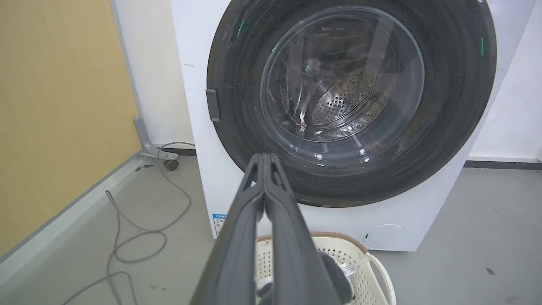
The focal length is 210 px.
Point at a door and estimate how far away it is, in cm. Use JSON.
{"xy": [457, 106], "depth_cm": 34.2}
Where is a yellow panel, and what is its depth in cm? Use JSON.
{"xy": [55, 106], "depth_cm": 64.5}
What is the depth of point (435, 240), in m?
0.65
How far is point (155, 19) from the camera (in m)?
0.84
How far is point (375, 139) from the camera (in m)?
0.45
